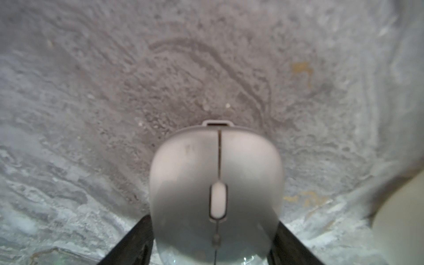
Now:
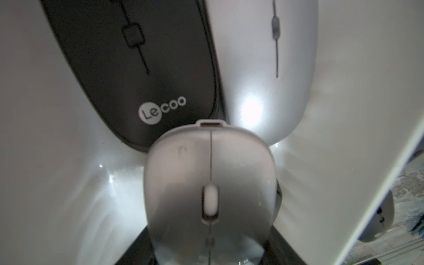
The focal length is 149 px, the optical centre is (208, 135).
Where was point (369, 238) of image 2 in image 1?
out of view
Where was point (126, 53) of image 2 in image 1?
moved
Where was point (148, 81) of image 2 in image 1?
moved
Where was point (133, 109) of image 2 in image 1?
moved
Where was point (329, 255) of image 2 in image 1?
out of view
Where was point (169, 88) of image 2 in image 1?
moved
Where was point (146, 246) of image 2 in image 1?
on the gripper
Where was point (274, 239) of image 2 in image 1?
on the gripper
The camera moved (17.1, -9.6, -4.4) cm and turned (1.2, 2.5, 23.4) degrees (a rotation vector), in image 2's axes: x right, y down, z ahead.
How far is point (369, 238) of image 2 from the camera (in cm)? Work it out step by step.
In image 1: out of view, so can't triangulate
Depth by eye ≈ 19.6 cm
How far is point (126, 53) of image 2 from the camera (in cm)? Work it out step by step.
In image 1: it moved, so can't triangulate
Depth by eye ≈ 5.6 cm
